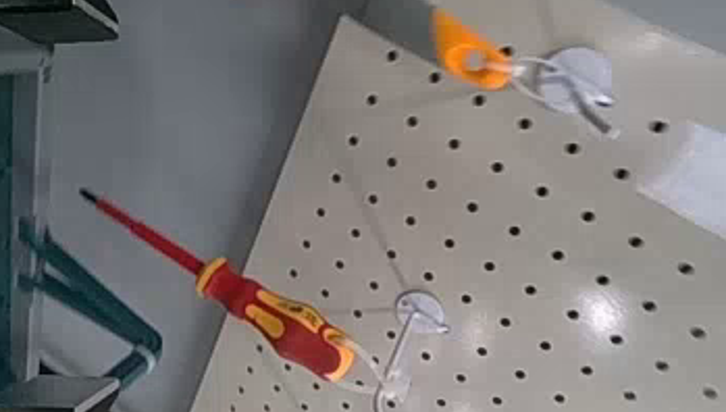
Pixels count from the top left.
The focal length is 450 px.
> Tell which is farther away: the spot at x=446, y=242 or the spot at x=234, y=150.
The spot at x=234, y=150
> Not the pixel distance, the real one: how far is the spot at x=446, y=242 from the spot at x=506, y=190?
5.1 centimetres
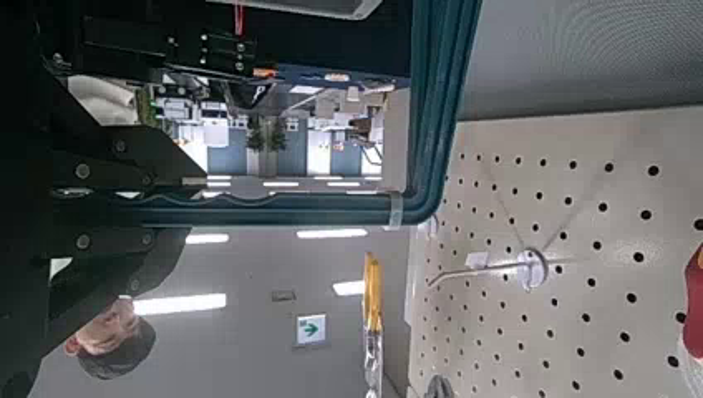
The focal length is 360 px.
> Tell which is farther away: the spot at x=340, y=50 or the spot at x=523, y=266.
The spot at x=340, y=50
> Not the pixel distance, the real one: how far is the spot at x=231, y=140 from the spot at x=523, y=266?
637.5 centimetres
